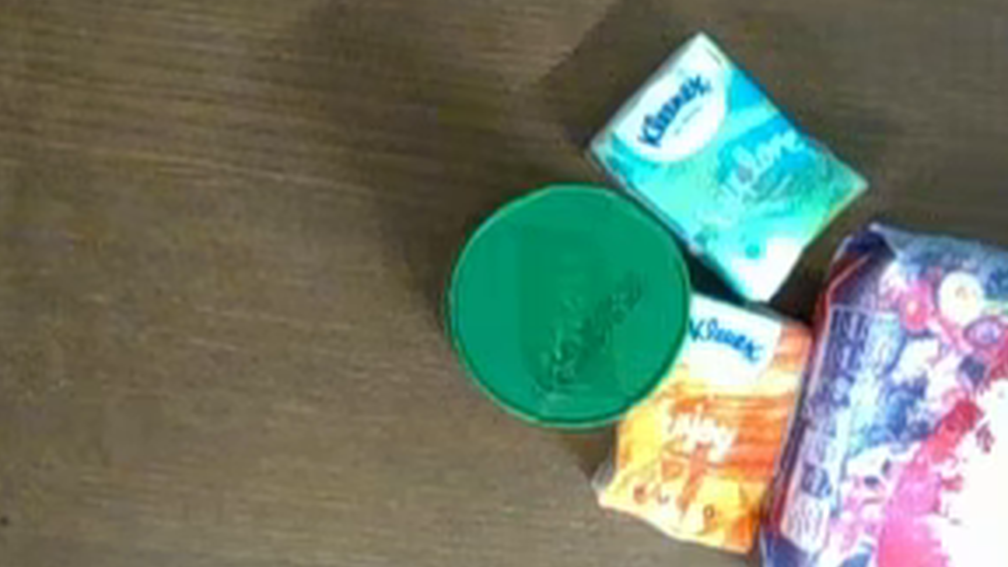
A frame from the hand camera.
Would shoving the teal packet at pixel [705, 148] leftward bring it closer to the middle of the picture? yes
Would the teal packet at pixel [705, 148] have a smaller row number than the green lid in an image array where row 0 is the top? yes
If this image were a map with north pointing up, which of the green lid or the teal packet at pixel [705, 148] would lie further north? the teal packet
